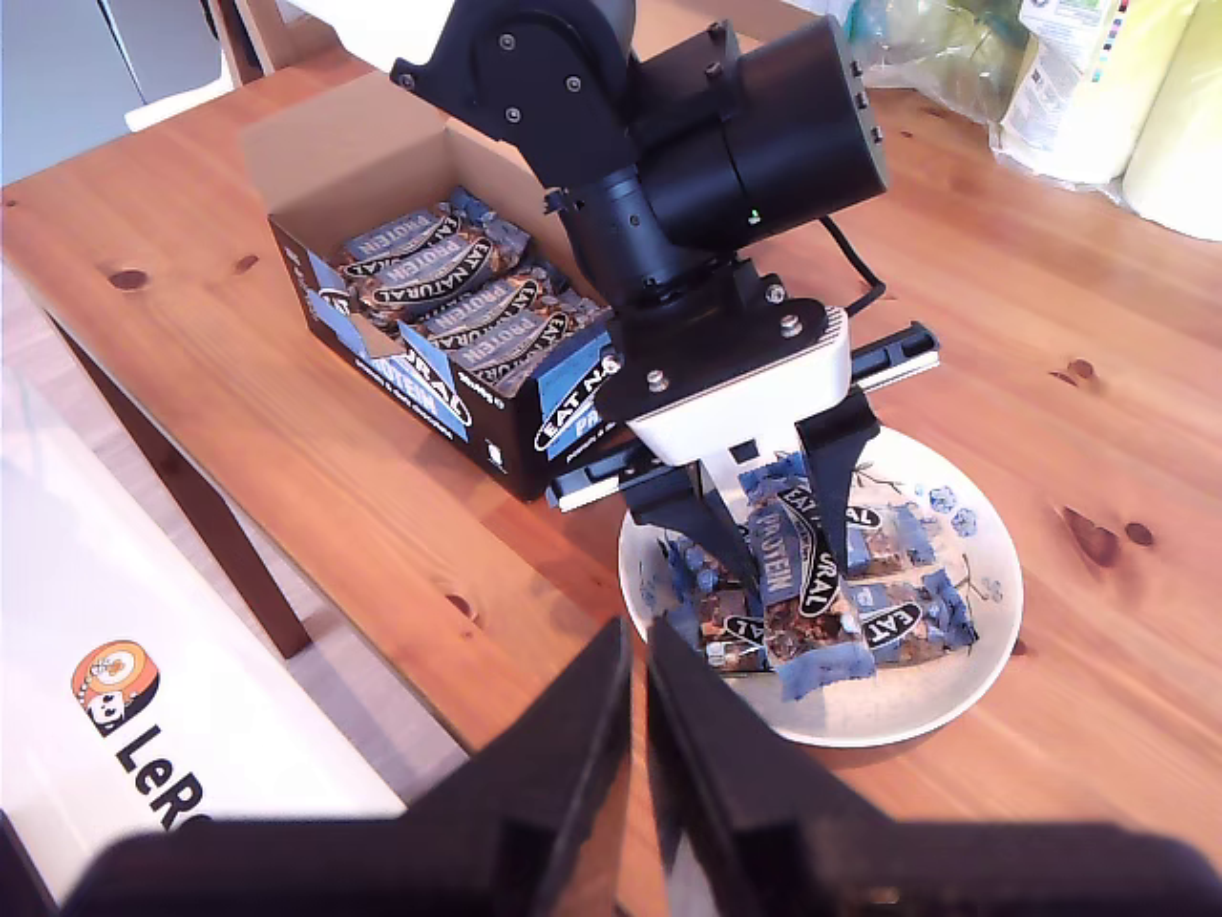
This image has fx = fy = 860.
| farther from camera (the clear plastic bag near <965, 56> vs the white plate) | the clear plastic bag |
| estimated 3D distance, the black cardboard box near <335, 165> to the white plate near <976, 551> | 45 centimeters |
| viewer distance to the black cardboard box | 56 centimeters |
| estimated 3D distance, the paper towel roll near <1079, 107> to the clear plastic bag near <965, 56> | 13 centimeters |
